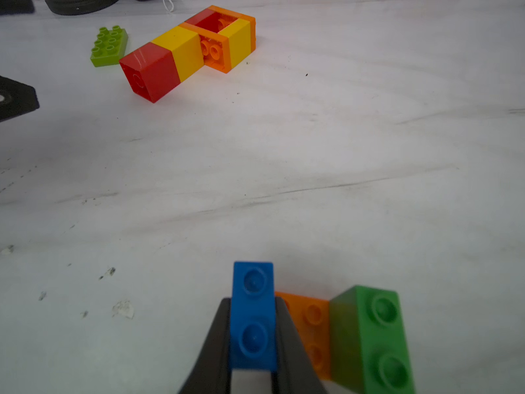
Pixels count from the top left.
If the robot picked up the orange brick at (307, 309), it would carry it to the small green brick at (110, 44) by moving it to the left in the frame.
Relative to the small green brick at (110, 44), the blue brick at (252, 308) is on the right in the image.
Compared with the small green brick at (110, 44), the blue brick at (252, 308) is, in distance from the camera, closer.
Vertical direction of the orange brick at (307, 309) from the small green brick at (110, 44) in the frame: down
